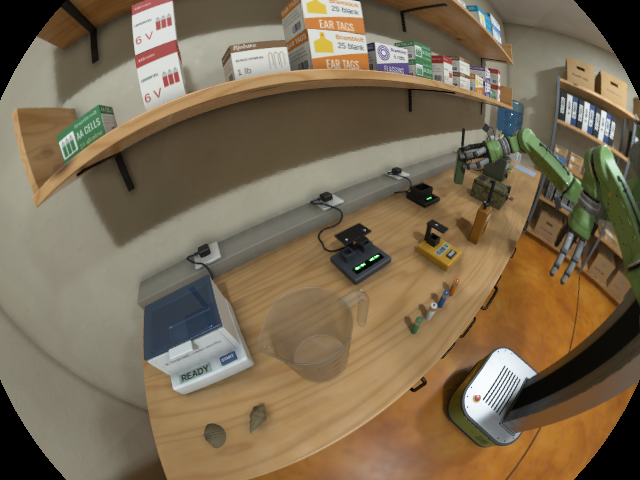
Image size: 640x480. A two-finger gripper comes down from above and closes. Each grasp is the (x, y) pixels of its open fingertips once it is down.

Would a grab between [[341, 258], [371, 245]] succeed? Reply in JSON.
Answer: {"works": true}

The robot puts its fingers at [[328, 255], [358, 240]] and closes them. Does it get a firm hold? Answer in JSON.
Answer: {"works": false, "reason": "finger_hits_object"}

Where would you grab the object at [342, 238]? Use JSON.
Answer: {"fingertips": [[340, 252], [370, 238]]}

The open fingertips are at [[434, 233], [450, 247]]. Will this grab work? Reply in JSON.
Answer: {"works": false, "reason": "finger_hits_object"}

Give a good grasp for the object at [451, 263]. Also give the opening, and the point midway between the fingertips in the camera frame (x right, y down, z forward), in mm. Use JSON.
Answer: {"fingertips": [[418, 235], [449, 234]], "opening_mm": 89, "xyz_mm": [295, -12, 488]}

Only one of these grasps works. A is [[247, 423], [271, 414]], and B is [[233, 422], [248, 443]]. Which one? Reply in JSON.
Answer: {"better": "A", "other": "misses"}

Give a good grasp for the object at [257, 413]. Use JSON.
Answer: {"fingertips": [[250, 409], [267, 428]]}

